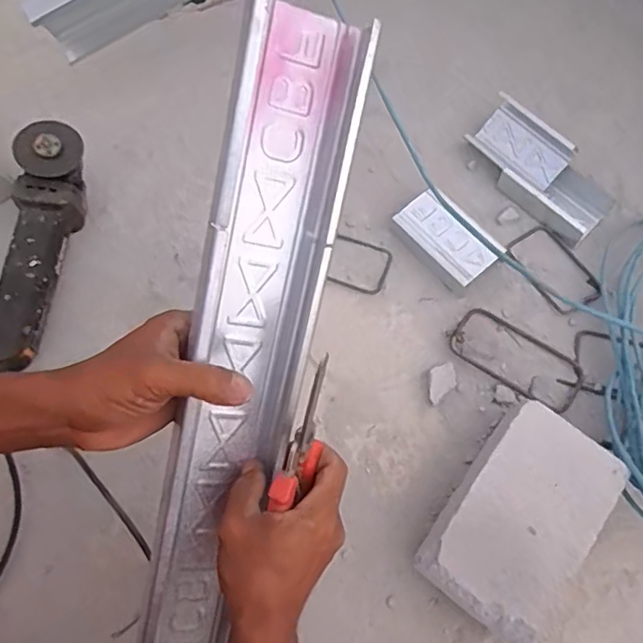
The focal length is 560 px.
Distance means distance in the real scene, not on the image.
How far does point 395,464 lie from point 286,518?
25.9 centimetres

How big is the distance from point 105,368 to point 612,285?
58.1 cm

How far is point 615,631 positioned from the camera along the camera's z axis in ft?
1.76

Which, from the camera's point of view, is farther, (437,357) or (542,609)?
(437,357)

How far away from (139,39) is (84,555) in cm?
70.2

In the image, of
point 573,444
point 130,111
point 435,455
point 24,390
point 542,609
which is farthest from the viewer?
point 130,111

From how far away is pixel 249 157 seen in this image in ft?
1.17

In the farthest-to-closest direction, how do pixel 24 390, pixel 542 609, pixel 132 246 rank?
pixel 132 246 > pixel 542 609 > pixel 24 390

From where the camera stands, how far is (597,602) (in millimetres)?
549

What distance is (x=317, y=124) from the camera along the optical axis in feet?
1.18

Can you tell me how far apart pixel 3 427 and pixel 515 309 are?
21.32 inches

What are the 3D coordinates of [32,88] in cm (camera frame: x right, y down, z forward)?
(-39.9, -32.3, 80.1)

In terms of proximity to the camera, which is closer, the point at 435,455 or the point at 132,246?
the point at 435,455

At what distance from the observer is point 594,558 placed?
1.852 feet

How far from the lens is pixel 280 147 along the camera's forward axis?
360 millimetres

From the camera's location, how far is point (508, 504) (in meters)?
0.52

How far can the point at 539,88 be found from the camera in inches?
31.67

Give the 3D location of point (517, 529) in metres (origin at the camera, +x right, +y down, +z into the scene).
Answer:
(0.180, 0.191, 0.507)

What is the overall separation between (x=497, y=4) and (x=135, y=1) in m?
0.54

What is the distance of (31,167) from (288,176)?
43.5 centimetres

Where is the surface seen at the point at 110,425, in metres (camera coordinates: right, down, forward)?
(-0.125, 0.062, 0.340)

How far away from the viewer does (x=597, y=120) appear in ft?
2.62

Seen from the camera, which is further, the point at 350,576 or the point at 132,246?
the point at 132,246
